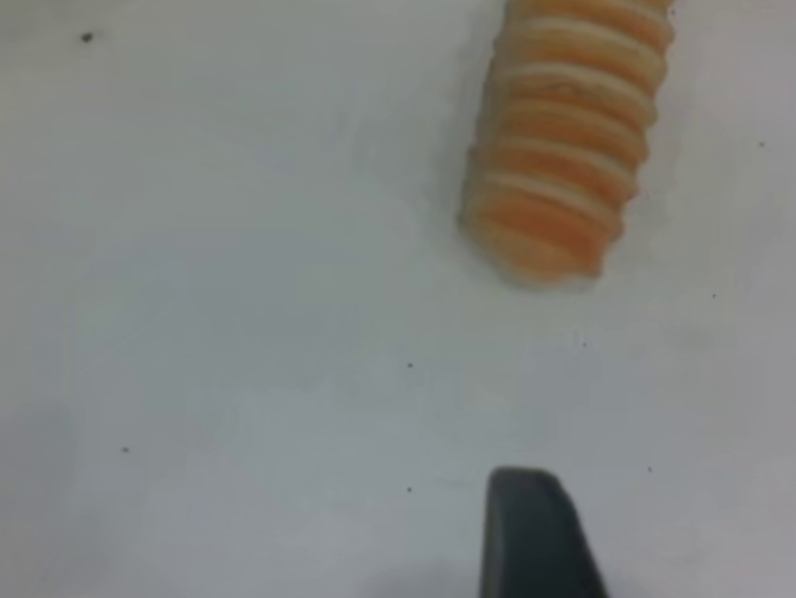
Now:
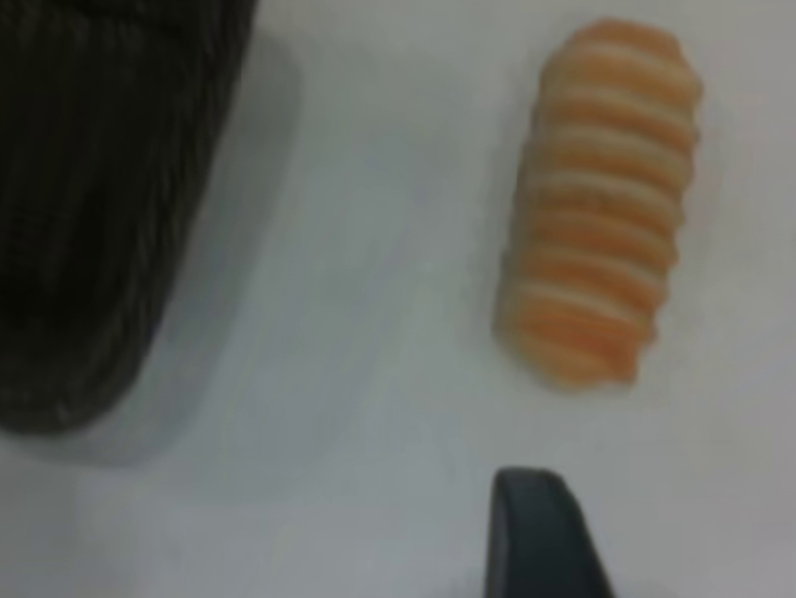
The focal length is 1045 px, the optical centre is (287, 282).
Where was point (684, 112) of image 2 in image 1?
[660, 10]
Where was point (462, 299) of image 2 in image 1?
[429, 195]
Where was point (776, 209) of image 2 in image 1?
[745, 114]
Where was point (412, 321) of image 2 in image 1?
[378, 216]
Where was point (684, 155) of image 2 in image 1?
[659, 53]
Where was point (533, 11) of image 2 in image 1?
out of view
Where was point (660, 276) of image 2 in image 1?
[630, 171]
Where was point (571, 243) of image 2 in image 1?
[542, 134]
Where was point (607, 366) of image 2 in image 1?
[573, 259]
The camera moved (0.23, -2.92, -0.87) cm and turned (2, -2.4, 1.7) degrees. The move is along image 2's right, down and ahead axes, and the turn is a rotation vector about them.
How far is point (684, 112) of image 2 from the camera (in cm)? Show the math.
Match in image 1: (660, 10)
Lens distortion: small
Corrected for the turn = (660, 10) rotated by (-2, 2.4, -1.7) degrees = (699, 33)
Parallax in y = 33 - 112 = -79 px
Pixels from centre = 33 - 282 = -249 px
Depth = (focal length × move down - pixels from centre × move ahead) / parallax = (1045 × (-2.92) - (-249) × (-0.87)) / (-79) = (-3051.4 - 216.63) / (-79) = -3268.03 / (-79) = 41.4 cm
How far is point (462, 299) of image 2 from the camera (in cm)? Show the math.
Match in image 1: (429, 195)
Lens distortion: small
Corrected for the turn = (429, 195) rotated by (-2, 2.4, -1.7) degrees = (471, 226)
Parallax in y = 226 - 299 = -73 px
Pixels from centre = 226 - 282 = -56 px
Depth = (focal length × move down - pixels from centre × move ahead) / parallax = (1045 × (-2.92) - (-56) × (-0.87)) / (-73) = (-3051.4 - 48.72) / (-73) = -3100.12 / (-73) = 42.5 cm
